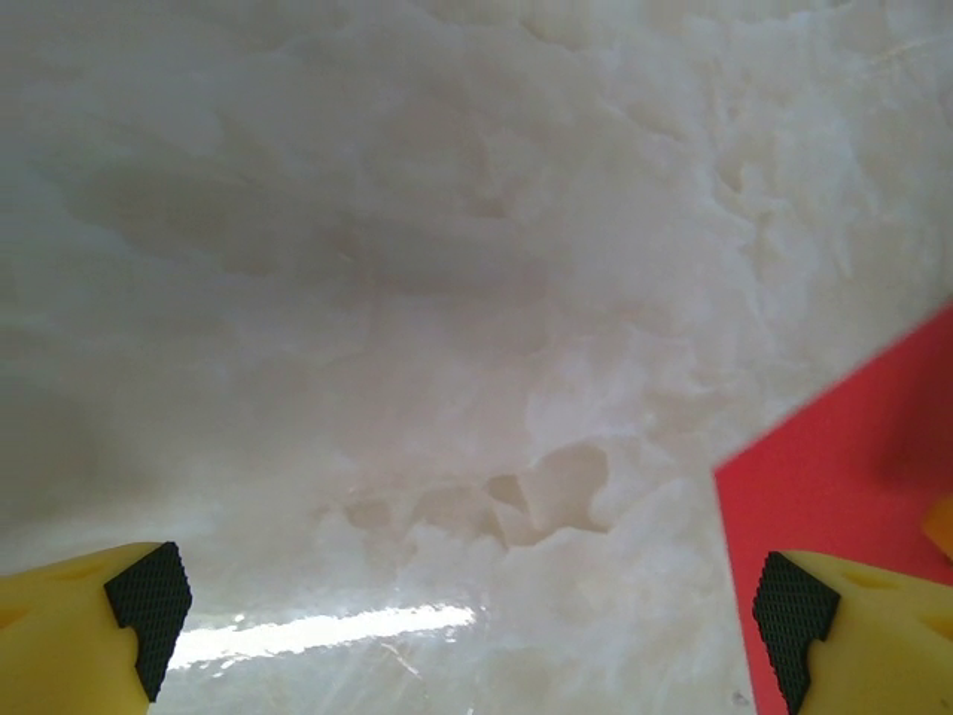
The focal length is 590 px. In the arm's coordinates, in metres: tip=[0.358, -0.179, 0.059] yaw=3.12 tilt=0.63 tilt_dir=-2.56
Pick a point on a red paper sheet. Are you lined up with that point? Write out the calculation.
Red paper sheet: at (842, 483)
Where the gripper would land, going straight down: (368, 494)
Gap right in the image ≈ 0.195 m
Gap up in the image ≈ -0.029 m
Image right, in the arm's axes = (cos(yaw), sin(yaw)) = (cos(3.12), sin(3.12)) = (-1.000, 0.022)
Image up, in the arm's axes = (-sin(yaw), cos(yaw)) = (-0.022, -1.000)
Move = gap right × image right + gap up × image up = 0.195 × (-1.000, 0.022) + (-0.029) × (-0.022, -1.000) = (-0.194, 0.033) m
Target = tip + move = (0.358, -0.179) + (-0.194, 0.033) = (0.164, -0.146) m
Distance to move = √((-0.194)² + 0.033²) = 0.197 m
Lined up (within 0.02 m)? 0.197 ≥ 0.02, so no
